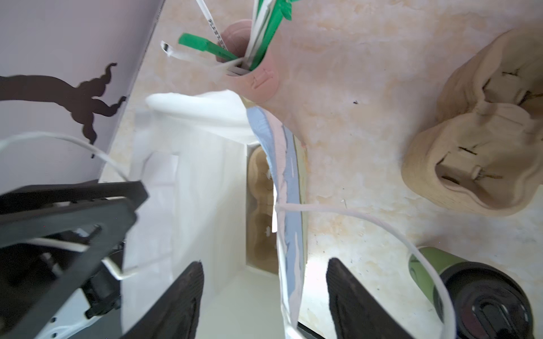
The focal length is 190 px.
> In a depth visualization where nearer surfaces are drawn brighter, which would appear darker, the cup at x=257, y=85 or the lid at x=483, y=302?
the cup
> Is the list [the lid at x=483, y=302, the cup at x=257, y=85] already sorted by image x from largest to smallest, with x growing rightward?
yes
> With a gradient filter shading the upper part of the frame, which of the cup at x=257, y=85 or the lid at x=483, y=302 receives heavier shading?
the cup
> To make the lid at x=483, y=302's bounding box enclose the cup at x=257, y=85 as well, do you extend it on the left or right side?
left
